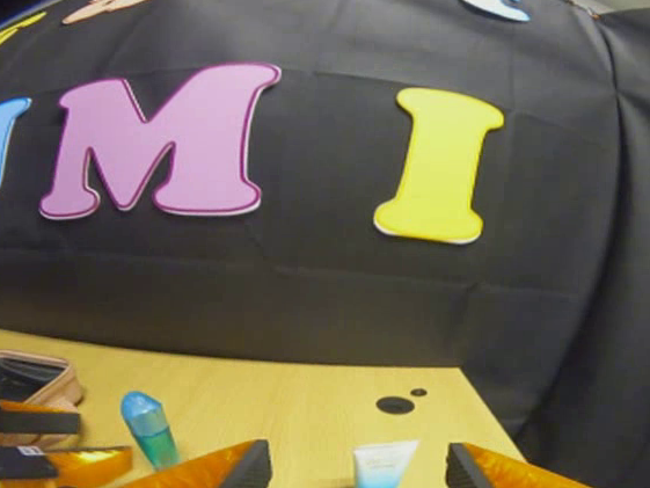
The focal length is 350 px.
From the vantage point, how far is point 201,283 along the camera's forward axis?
51.3cm

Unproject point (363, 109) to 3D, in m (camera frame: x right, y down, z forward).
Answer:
(0.046, -0.221, 0.455)

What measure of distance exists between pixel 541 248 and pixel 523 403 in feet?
1.308

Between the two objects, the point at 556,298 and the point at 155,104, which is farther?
the point at 556,298

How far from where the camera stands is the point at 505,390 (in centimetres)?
58.1

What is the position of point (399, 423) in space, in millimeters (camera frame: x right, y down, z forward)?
(93, 255, 385)

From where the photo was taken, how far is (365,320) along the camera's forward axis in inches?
21.12

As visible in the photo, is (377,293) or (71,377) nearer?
(71,377)

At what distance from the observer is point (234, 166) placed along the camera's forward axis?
46.5cm

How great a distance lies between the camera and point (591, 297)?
1.742ft

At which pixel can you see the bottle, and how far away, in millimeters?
(150, 428), 231 millimeters

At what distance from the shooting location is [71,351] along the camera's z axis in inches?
20.09

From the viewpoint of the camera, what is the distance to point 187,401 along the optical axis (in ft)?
1.312

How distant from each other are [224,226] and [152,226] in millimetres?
117

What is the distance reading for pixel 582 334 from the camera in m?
0.548

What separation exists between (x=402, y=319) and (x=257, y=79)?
0.480 metres

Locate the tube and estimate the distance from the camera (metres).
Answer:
(381, 474), 0.215 metres

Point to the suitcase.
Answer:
[19, 371]

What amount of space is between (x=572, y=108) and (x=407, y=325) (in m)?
0.557
